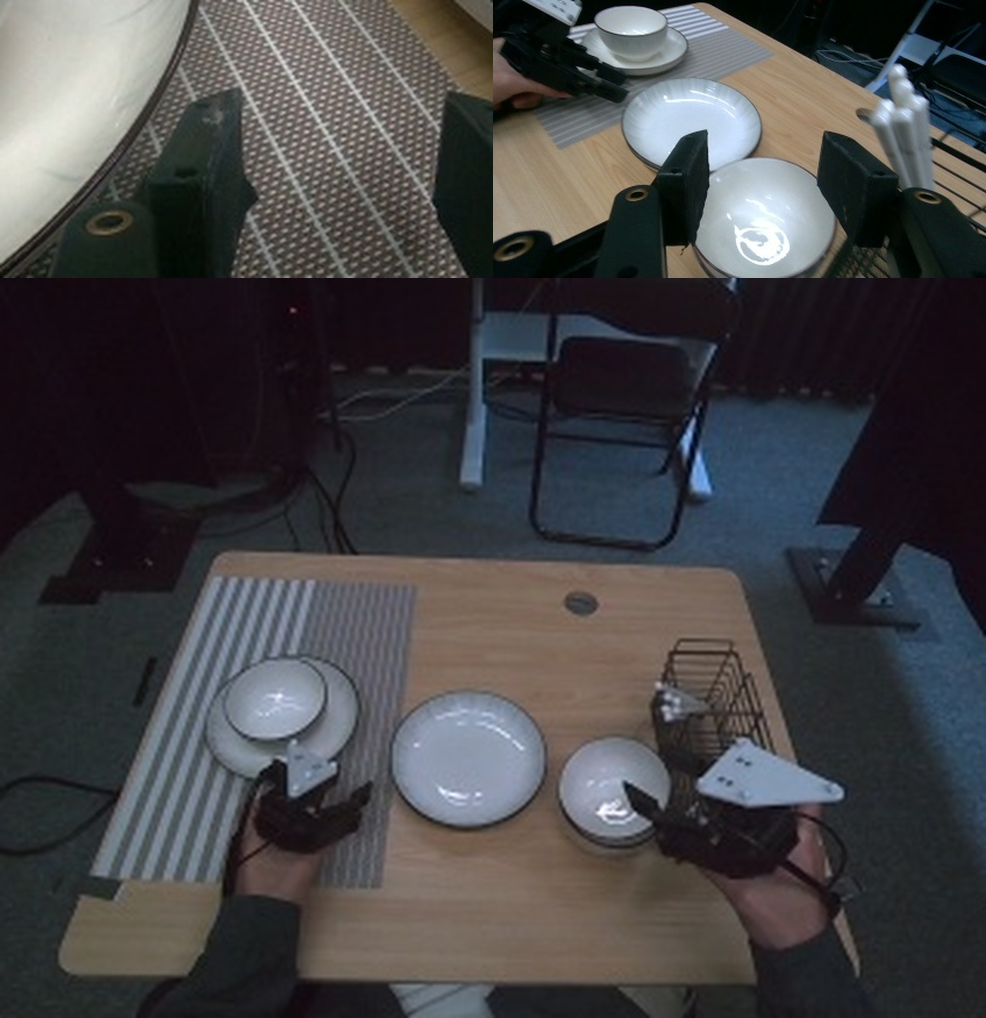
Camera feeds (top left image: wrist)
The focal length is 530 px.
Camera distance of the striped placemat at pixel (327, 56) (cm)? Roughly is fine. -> about 14 cm
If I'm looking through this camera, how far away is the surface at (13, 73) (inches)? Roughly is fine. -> about 5 in
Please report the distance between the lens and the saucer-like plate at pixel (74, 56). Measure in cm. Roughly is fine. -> about 14 cm
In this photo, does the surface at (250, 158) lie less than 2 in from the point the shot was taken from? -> no
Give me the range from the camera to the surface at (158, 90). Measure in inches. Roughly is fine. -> about 3 in
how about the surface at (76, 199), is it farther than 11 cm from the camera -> no
